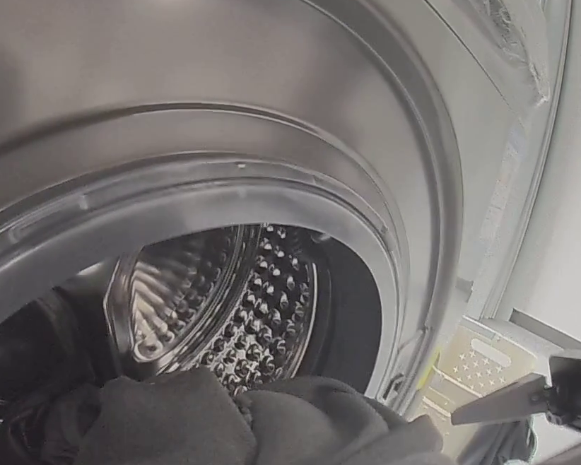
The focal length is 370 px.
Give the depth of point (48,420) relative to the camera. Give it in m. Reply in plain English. The camera sees point (48,420) at a depth of 0.266 m.
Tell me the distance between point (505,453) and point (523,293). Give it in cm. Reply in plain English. Between point (505,453) and point (523,293), the distance is 182.5 cm.
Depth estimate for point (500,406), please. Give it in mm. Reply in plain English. The z-distance from the camera to point (500,406) is 220 mm.
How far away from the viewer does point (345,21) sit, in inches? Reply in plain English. Point (345,21) has a depth from the camera of 5.0 in.
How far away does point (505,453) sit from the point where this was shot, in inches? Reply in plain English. The distance between the lens and point (505,453) is 21.5 in.
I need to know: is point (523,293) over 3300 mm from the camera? No
